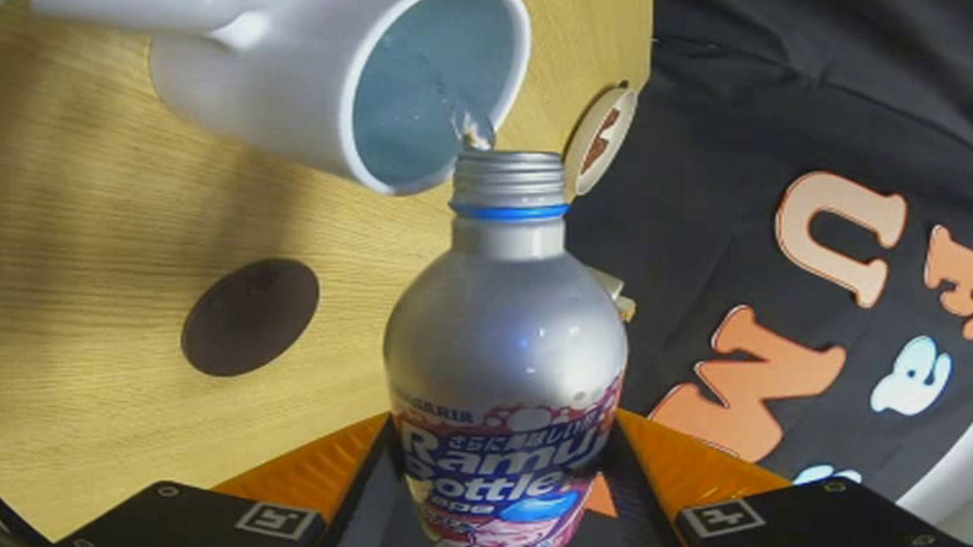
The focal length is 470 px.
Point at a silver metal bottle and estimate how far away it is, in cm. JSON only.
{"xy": [505, 328], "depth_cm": 9.9}
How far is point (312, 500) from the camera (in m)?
0.083
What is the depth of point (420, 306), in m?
0.109
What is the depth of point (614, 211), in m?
0.770
